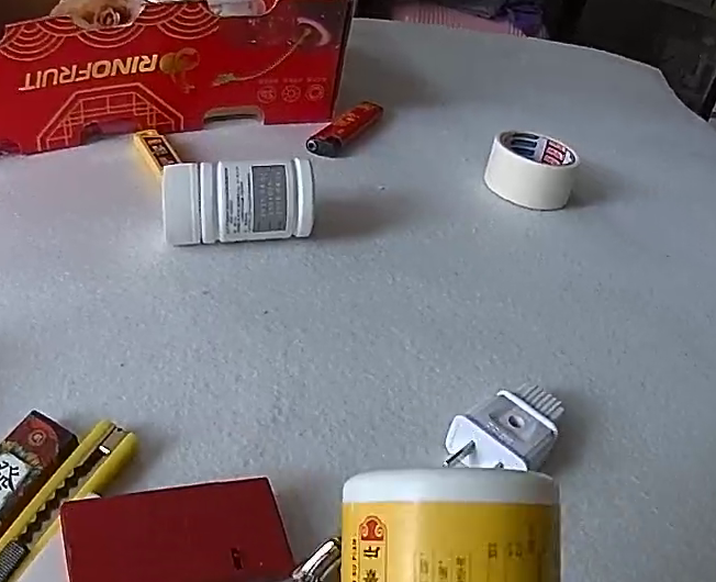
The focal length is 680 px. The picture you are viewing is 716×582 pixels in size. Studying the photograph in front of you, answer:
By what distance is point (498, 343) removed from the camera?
0.289 m

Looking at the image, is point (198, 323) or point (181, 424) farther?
point (198, 323)

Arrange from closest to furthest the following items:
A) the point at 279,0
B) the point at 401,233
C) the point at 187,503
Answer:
the point at 187,503
the point at 401,233
the point at 279,0

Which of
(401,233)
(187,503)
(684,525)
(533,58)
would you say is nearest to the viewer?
(187,503)

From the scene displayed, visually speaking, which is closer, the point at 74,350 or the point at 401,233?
the point at 74,350

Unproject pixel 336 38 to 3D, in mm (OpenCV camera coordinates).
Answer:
(-17, -160, 407)

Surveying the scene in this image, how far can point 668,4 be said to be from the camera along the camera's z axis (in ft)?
4.676

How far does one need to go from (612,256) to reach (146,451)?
266 mm

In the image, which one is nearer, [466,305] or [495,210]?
[466,305]

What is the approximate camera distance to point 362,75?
0.518 metres

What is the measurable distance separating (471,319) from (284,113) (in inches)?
8.28

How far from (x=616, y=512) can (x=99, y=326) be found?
0.221 metres

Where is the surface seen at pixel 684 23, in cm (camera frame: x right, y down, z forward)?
(76.4, -71.4, 145.8)

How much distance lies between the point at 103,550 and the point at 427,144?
331 millimetres

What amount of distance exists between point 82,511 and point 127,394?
70 millimetres

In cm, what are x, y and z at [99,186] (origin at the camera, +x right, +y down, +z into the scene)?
(-14.5, -6.5, 36.1)

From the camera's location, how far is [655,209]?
0.418 meters

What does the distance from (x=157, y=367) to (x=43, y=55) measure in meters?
0.223

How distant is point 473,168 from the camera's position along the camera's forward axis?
41.7 centimetres

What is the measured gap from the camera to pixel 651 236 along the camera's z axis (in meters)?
0.388

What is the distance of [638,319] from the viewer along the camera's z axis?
1.049 ft

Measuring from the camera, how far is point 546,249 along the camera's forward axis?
0.355 meters

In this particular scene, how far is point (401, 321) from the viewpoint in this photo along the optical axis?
294 millimetres
